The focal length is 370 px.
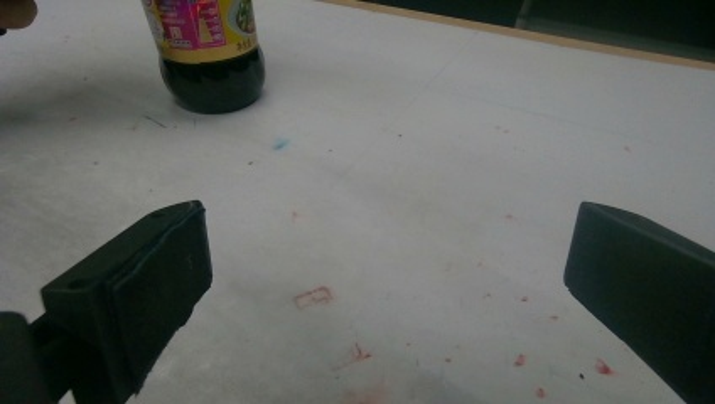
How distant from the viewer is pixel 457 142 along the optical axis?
0.736 ft

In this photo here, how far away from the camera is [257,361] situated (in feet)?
0.404

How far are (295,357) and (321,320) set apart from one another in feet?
0.052

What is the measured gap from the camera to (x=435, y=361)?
12.5 centimetres

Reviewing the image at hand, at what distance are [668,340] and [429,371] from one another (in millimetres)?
72

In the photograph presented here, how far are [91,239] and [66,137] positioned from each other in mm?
99

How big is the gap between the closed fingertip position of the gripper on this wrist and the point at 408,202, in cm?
7.3

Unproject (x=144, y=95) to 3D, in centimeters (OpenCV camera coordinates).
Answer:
(-15.1, -7.6, 25.8)

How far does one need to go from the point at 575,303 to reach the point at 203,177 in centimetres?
18.2

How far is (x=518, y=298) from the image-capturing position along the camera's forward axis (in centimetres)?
14.4

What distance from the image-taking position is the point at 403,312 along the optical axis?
0.138 m

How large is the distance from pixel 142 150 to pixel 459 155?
18.3cm

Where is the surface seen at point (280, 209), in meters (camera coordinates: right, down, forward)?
(-0.037, 0.004, 0.177)

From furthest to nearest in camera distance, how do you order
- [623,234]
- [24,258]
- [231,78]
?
1. [231,78]
2. [24,258]
3. [623,234]

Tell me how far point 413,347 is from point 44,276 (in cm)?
14.7

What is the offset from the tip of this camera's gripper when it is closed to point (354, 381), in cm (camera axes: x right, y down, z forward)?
(-0.9, 5.2, 0.7)

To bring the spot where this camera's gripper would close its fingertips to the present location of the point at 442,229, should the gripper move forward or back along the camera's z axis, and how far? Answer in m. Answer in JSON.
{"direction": "forward", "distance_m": 0.058}

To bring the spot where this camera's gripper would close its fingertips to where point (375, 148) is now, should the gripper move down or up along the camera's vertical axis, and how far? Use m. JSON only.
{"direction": "up", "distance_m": 0.038}

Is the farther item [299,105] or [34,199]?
[299,105]

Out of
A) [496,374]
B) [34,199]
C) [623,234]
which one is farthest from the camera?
[34,199]

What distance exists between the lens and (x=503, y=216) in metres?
0.178

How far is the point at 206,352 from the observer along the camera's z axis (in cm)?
12.5

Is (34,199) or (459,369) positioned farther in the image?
(34,199)

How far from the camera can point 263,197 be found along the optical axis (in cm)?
18.3

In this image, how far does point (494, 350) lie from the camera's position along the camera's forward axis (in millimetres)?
128

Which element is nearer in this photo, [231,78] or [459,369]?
[459,369]

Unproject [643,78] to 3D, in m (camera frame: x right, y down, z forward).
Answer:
(0.243, -0.105, 0.309)
